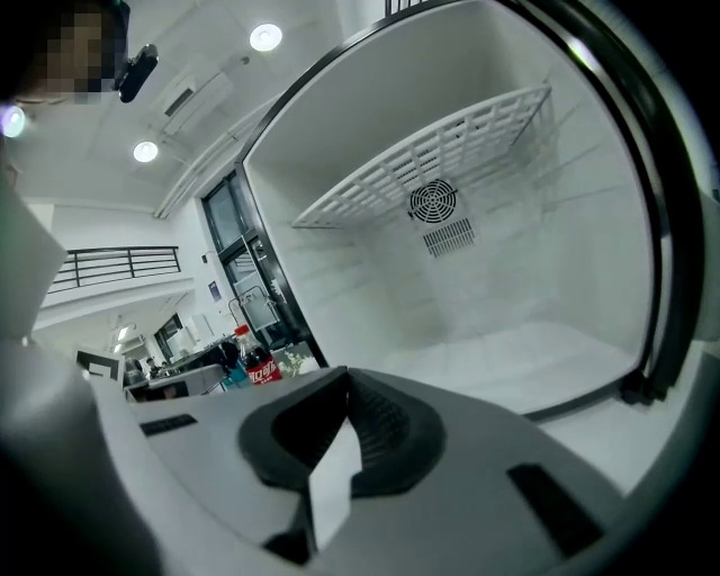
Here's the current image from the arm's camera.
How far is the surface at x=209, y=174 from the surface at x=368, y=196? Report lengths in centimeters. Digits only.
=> 443.4
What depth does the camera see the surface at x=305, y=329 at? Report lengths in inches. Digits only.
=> 8.4
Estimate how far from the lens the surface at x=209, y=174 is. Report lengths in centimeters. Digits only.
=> 256.4
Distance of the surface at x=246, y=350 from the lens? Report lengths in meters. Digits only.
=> 0.292
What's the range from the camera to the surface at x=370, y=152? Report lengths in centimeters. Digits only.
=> 24.3
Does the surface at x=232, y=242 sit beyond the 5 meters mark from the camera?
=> Nope
